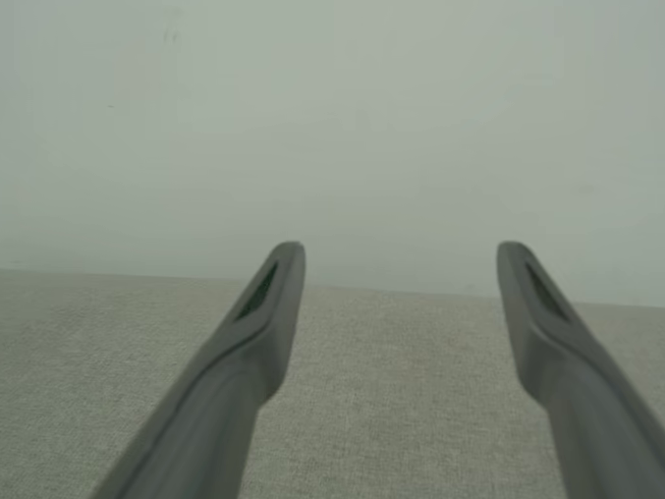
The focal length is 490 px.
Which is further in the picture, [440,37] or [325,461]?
[440,37]

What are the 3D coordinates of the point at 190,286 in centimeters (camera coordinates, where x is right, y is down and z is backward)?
(-14.9, 3.8, -53.0)

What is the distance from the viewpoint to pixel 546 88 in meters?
0.55

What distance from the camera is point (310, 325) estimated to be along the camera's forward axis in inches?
17.00

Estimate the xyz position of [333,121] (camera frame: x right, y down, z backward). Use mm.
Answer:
(2, -170, -628)

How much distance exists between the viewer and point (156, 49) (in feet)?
2.13

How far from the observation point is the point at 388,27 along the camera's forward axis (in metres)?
0.57

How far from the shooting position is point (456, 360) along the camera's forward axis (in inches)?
14.65

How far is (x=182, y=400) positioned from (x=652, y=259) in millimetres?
688

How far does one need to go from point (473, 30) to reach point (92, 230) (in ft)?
2.10

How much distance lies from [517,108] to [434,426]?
419 millimetres

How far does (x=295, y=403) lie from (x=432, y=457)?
4.01 inches

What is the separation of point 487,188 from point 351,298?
257 mm

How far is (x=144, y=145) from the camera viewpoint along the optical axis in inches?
28.00

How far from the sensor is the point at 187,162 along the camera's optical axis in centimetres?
70.5

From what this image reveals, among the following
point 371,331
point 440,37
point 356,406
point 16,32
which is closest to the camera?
point 356,406

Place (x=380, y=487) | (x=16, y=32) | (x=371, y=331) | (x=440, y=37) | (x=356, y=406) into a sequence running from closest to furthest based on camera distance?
(x=380, y=487), (x=356, y=406), (x=371, y=331), (x=440, y=37), (x=16, y=32)

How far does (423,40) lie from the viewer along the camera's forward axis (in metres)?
0.56

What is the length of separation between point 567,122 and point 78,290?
1.935ft

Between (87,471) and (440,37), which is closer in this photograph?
(87,471)

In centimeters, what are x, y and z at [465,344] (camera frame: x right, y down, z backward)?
(11.1, 7.9, -39.3)

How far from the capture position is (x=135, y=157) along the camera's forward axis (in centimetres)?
72.3
